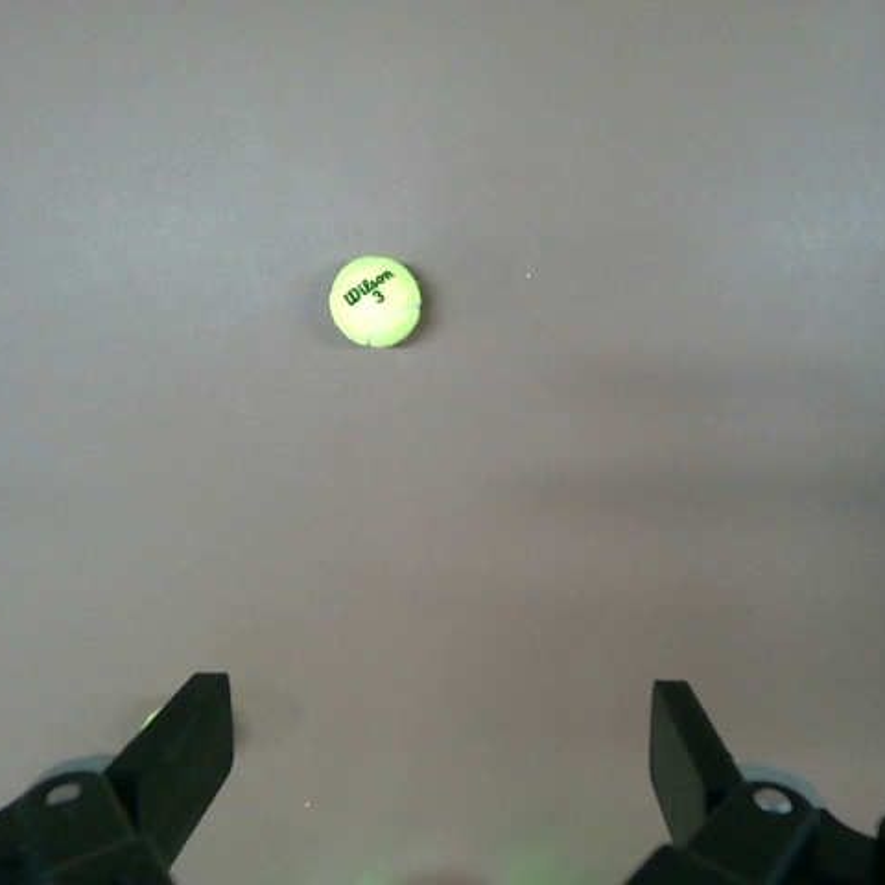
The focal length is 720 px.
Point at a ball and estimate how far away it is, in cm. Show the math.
Location: (375, 301)
Endpoints: (329, 302), (423, 302)
Span in pixels = 423 - 329 = 94 px
Physical span ~ 7.0 cm
Depth = focal length * physical span / span in pixels = 720 * 7.0 / 94 = 53.6 cm
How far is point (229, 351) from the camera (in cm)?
58.8
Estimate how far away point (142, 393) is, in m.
0.594
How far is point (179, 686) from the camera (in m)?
0.649
